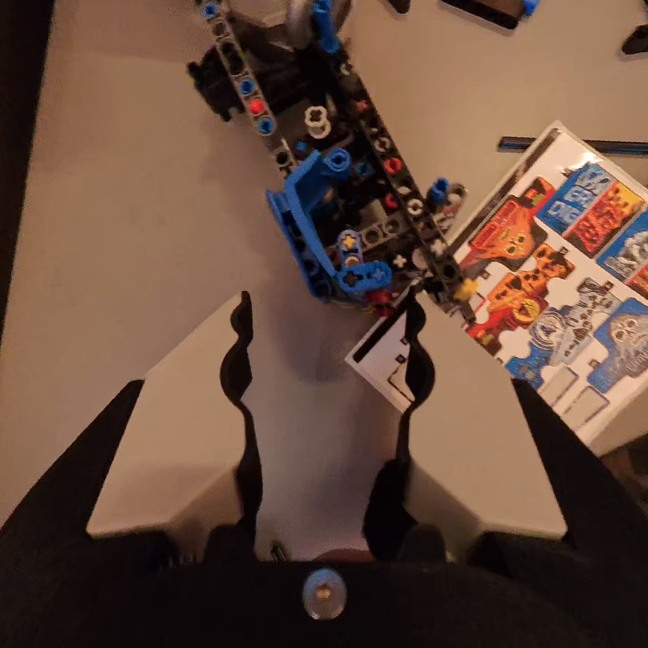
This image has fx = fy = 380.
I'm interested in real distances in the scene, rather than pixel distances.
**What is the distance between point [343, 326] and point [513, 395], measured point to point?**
about 106 mm

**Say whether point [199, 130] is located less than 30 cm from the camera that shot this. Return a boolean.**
true

